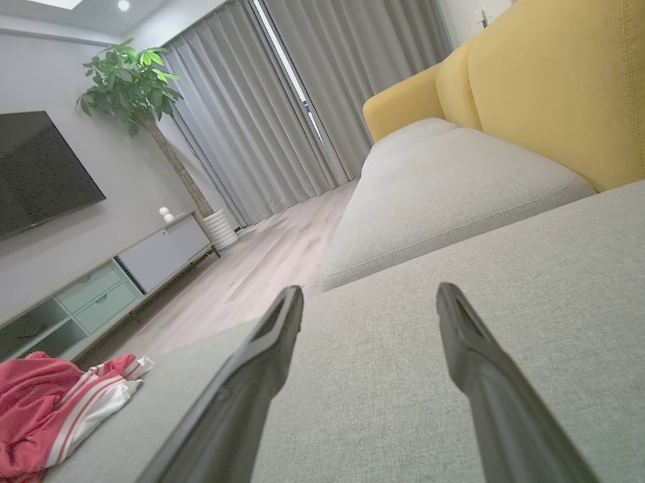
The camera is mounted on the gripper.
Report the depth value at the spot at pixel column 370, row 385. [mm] ~264 millimeters
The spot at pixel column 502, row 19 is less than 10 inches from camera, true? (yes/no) No
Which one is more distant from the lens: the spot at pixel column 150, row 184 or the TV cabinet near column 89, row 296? The spot at pixel column 150, row 184
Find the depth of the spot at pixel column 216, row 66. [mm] ~3661 millimeters
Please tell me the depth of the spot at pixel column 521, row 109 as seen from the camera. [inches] ~33.1 inches
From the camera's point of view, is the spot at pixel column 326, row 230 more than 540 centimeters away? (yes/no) No
